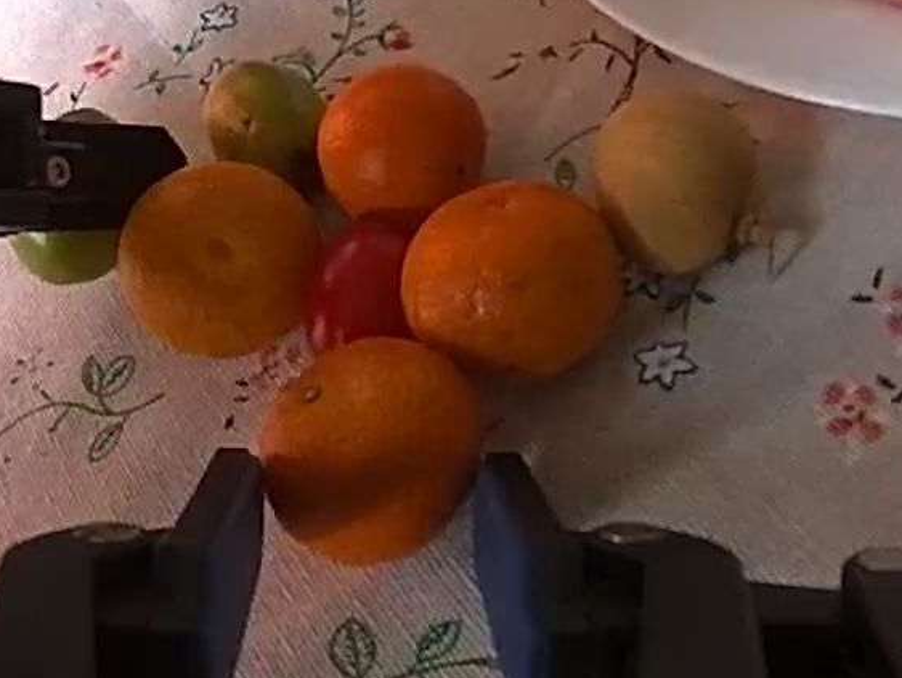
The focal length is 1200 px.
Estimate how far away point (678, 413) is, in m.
0.172
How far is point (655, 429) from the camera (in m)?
0.172
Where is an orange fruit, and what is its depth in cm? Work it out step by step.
Pixel: (373, 441)
Opposite edges: (314, 548), (424, 348)
Apparent size = sqrt((424 - 314)^2 + (548 - 348)^2) = 228 px
Physical size ≈ 2.8 cm
Depth = focal length * physical size / apparent size = 1200 * 2.8 / 228 = 14.7 cm
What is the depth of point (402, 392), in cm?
14.2
